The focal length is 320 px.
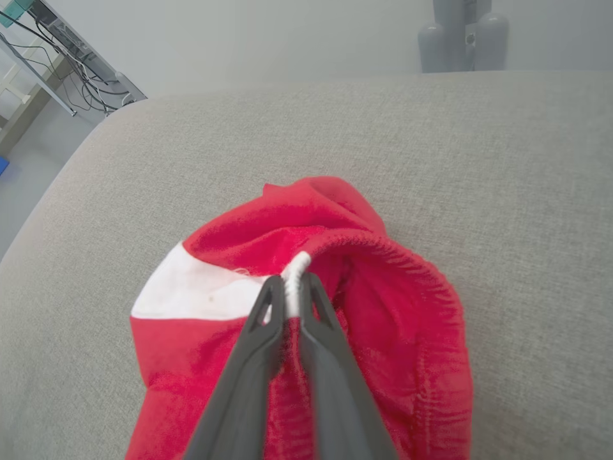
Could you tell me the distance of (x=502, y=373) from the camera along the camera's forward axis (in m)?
0.150

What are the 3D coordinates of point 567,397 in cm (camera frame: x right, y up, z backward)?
(11.2, -7.2, -13.8)

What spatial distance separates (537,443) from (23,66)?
1.902 m

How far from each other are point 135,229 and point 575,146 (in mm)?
368

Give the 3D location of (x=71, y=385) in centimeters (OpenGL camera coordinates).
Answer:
(-19.8, -13.2, -24.9)

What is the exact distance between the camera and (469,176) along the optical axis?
0.705ft

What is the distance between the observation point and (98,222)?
1.164 feet

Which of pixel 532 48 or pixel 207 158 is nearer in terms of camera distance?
pixel 207 158

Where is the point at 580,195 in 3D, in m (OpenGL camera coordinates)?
(0.156, 0.020, -0.184)

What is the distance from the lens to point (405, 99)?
278 millimetres

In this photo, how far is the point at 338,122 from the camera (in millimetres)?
293

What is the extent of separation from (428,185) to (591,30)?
1.151ft

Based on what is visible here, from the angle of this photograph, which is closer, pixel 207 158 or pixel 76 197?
pixel 207 158

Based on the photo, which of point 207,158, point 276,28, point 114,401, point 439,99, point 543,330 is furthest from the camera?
point 276,28

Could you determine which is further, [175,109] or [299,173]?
[175,109]

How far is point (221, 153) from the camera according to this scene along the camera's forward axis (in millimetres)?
334

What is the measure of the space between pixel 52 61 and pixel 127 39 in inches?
53.94

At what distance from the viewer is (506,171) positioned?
20.8 cm

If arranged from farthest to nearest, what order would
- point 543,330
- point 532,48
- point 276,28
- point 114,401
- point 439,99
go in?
point 276,28, point 532,48, point 439,99, point 114,401, point 543,330

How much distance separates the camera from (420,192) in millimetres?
219

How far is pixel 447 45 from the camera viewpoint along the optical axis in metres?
0.463

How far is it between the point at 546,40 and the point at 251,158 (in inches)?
15.87

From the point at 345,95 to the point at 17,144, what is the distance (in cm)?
226.0
